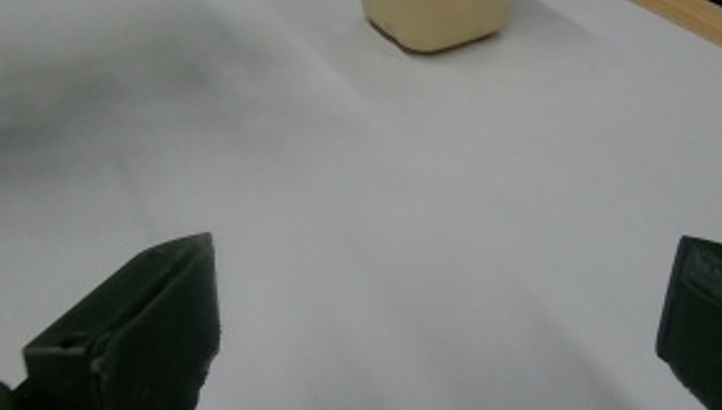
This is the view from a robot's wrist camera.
<question>camera to the spot at pixel (53, 146) distance pls
Roughly is fine.</question>
<answer>0.31 m.</answer>
<question>How far from the camera would you say the spot at pixel (530, 313) is? Roughly is fine.</question>
<answer>0.22 m.</answer>
<question>distance from camera to the spot at pixel (498, 398)? Roughly is fine.</question>
<answer>0.19 m.</answer>
